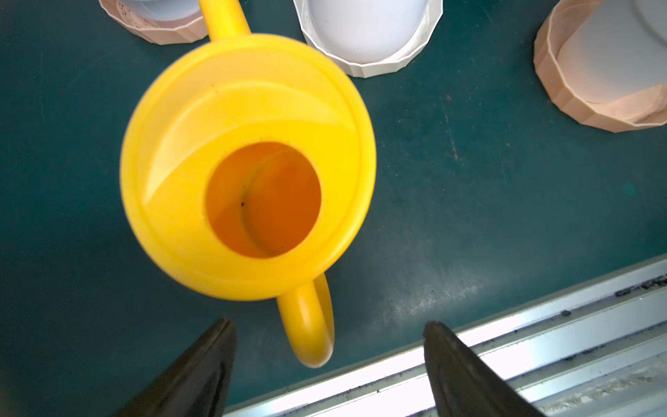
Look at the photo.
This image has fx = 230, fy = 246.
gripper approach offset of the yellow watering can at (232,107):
3.4 centimetres
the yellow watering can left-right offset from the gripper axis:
Left: 3.8 centimetres
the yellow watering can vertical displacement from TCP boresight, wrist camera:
Up: 7.8 centimetres
